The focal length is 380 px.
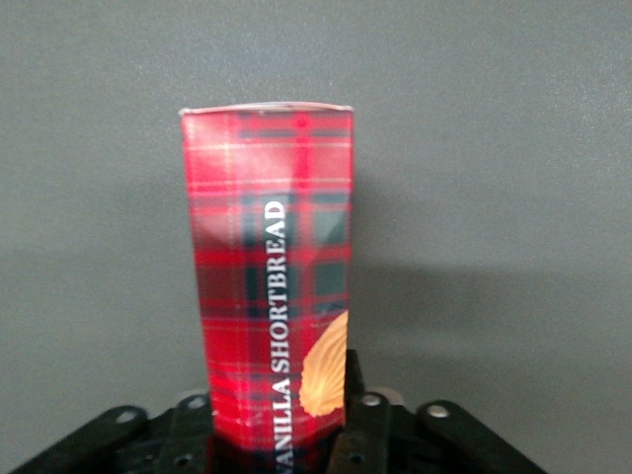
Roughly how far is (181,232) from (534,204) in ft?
0.573

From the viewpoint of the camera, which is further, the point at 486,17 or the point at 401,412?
the point at 486,17

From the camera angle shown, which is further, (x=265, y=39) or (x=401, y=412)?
(x=265, y=39)

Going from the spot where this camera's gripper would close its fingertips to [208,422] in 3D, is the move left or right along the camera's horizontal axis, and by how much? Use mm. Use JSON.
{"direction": "left", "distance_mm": 19}

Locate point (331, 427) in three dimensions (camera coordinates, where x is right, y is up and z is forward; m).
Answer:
(0.003, -0.048, 0.098)

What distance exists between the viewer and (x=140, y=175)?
0.185 meters

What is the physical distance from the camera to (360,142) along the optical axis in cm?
18.3

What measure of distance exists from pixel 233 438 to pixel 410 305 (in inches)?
4.78

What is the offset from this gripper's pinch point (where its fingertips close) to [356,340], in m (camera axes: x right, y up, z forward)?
(0.032, 0.002, 0.033)

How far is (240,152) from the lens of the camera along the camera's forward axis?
7.9 cm

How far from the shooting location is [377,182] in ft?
0.608

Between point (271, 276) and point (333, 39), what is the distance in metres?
0.138

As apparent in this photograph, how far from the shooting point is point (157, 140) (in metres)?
0.182

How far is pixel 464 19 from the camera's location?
175 mm

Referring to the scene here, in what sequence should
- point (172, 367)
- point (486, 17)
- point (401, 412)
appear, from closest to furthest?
point (401, 412)
point (486, 17)
point (172, 367)

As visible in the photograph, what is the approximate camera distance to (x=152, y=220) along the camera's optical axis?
0.616ft

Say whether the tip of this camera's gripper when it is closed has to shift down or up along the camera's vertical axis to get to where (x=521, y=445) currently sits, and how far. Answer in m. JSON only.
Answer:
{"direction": "down", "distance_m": 0.057}

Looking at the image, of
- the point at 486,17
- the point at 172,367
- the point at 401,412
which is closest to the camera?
the point at 401,412

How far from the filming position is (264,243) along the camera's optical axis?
3.24 inches

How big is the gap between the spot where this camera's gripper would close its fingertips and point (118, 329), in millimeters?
96

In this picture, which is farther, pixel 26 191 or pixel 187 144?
pixel 26 191

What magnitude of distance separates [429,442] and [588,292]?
0.144 metres

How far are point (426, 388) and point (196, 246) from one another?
16.2 centimetres

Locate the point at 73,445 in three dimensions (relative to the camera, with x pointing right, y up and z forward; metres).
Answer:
(-0.063, -0.052, 0.097)

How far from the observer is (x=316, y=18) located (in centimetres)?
17.5

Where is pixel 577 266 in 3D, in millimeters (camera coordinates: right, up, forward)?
(130, -12, 192)

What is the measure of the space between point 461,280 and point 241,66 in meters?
0.149
